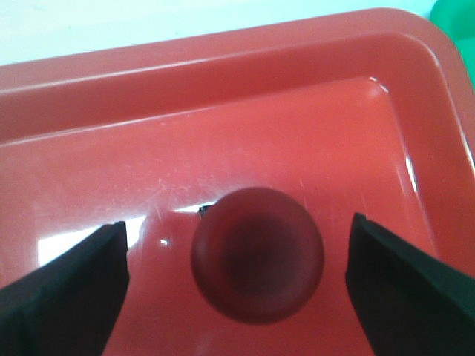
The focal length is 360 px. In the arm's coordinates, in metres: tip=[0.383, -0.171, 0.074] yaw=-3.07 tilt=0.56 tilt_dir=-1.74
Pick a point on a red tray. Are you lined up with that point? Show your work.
Red tray: at (344, 111)
Spot straight below the gripper: (230, 263)
Error right in the image ≈ 0.060 m
Error up in the image ≈ 0.071 m
Image right, in the arm's axes = (cos(yaw), sin(yaw)) = (cos(-3.07), sin(-3.07)) = (-0.997, -0.072)
Image up, in the arm's axes = (-sin(yaw), cos(yaw)) = (0.072, -0.997)
Move = error right × image right + error up × image up = 0.060 × (-0.997, -0.072) + 0.071 × (0.072, -0.997) = (-0.055, -0.075) m
New position = tip + move = (0.383, -0.171) + (-0.055, -0.075) = (0.328, -0.246) m
Length of the move = √((-0.055)² + (-0.075)²) = 0.093 m
Lined up (within 0.02 m)? 0.093 ≥ 0.02, so no
